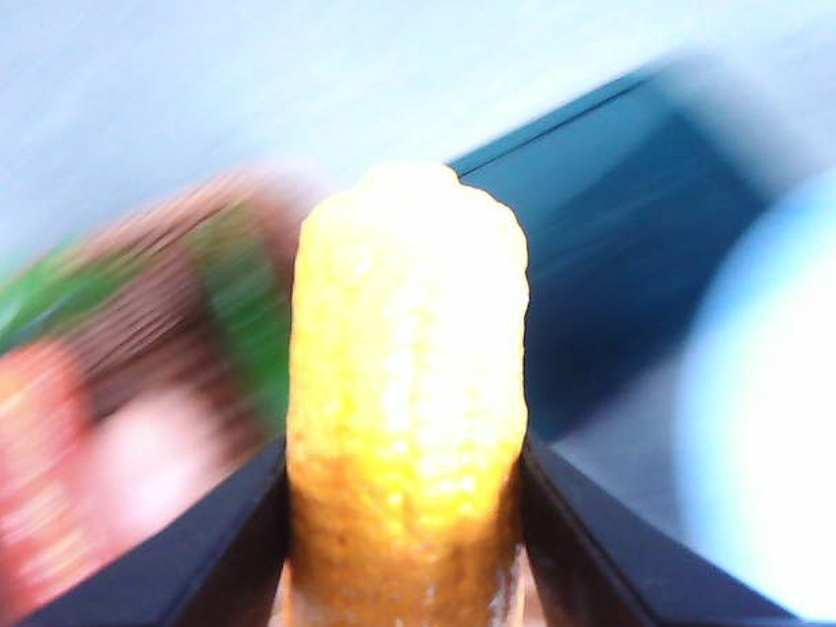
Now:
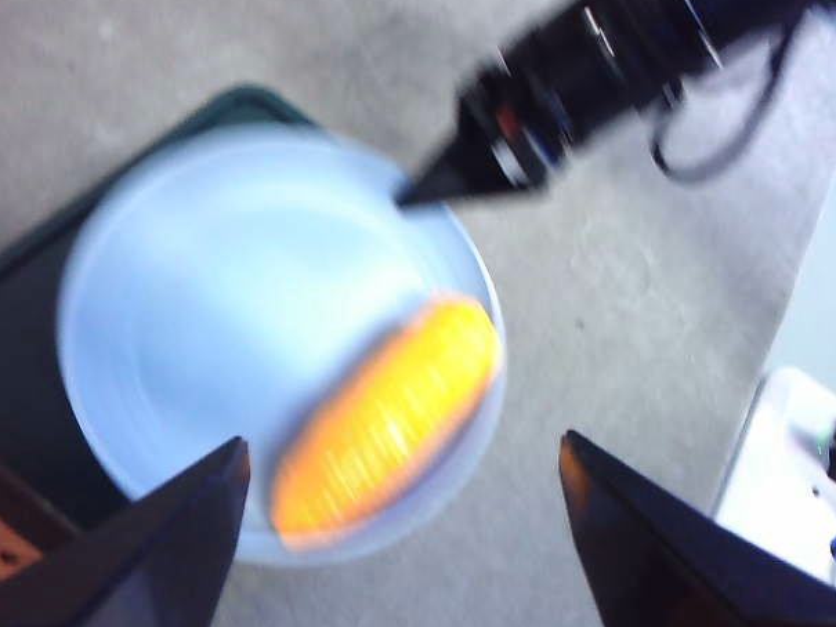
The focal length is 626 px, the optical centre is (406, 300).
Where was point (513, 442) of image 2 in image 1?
out of view
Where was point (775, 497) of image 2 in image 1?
out of view
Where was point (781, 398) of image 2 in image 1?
out of view
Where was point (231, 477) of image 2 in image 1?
on the gripper
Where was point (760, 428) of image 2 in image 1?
out of view
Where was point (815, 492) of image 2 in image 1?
out of view
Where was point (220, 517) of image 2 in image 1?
on the gripper
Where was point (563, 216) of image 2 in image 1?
out of view
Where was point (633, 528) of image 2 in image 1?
on the gripper
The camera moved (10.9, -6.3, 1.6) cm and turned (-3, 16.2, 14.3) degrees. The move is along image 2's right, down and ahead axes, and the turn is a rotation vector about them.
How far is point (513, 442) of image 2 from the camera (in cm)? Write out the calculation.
Same point in image 1: out of view, so can't triangulate
Depth by eye ≈ 38.1 cm
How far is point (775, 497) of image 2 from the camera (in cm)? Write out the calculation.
Same point in image 1: out of view, so can't triangulate
Depth by eye ≈ 41.0 cm
